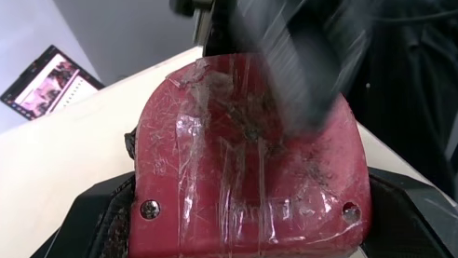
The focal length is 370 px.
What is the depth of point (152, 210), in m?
0.084
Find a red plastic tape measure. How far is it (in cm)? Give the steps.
Location: (249, 170)
Endpoints: (135, 166), (364, 153)
Apparent span = sqrt((364 - 135)^2 + (166 - 153)^2) = 229 px
Actual span ≈ 5.4 cm
Distance = focal length * actual span / apparent span = 370 * 5.4 / 229 = 8.7 cm
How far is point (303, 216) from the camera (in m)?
0.081
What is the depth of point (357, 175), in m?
0.085
